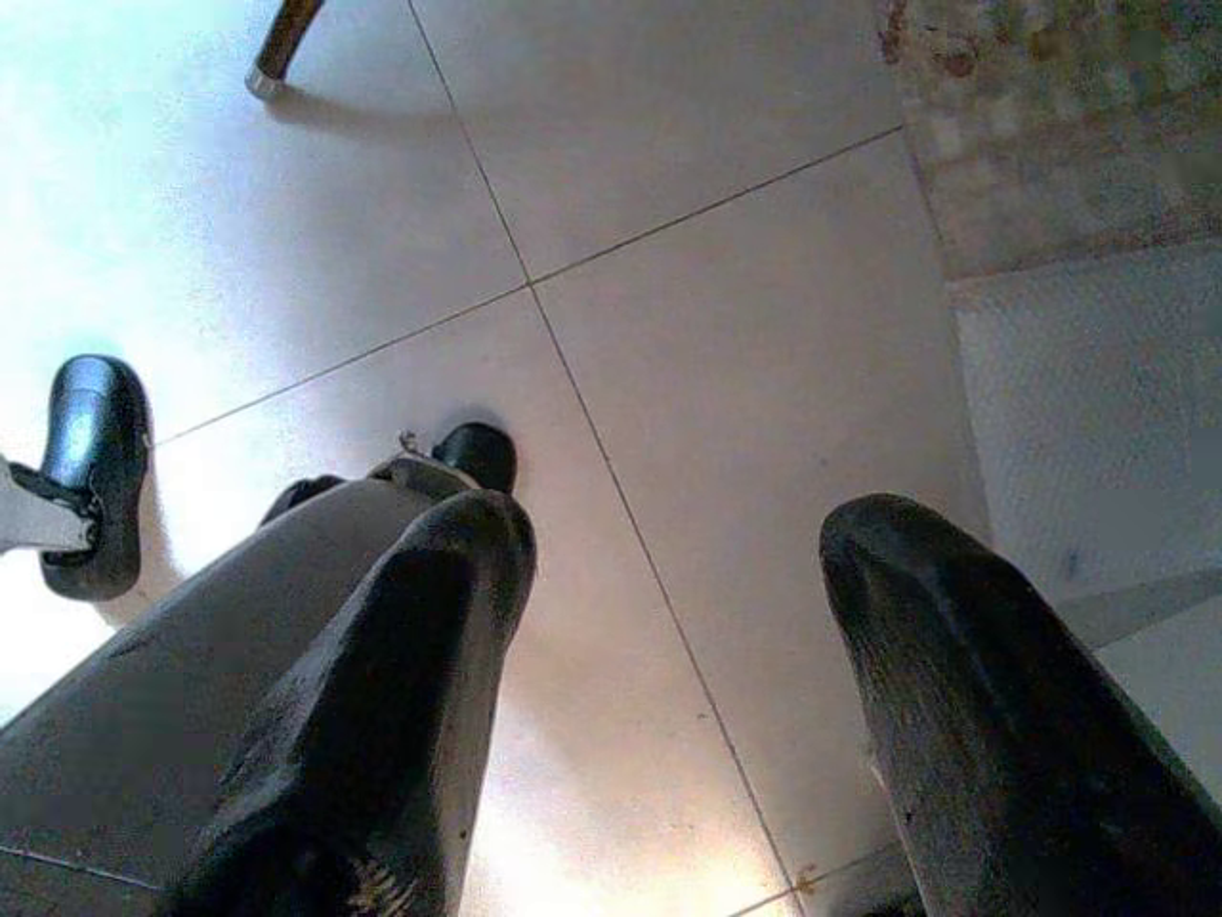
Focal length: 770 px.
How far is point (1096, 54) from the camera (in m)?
0.653
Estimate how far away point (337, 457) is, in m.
0.621
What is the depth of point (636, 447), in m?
0.642
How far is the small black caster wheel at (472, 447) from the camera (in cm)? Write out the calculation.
Actual span ≈ 6.1 cm
Edges: (449, 434), (515, 472)
Span in pixels = √((515 − 449)² + (472 − 434)²) = 76 px
Distance = focal length × actual span ÷ span in pixels = 770 × 6.1 ÷ 76 = 61.8 cm
